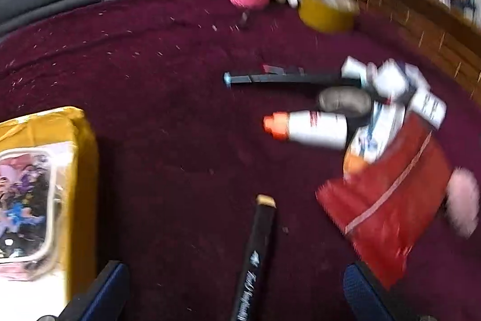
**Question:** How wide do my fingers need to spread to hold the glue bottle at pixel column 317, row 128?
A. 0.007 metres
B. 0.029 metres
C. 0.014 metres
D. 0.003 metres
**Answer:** B. 0.029 metres

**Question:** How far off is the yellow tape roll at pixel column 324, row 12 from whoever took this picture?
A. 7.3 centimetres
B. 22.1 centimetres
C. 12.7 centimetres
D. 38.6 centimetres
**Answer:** D. 38.6 centimetres

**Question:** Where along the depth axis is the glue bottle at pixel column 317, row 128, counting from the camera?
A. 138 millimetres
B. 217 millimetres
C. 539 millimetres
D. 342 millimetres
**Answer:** B. 217 millimetres

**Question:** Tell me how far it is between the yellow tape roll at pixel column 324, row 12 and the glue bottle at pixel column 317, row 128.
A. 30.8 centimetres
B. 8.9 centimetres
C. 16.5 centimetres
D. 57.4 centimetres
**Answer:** A. 30.8 centimetres

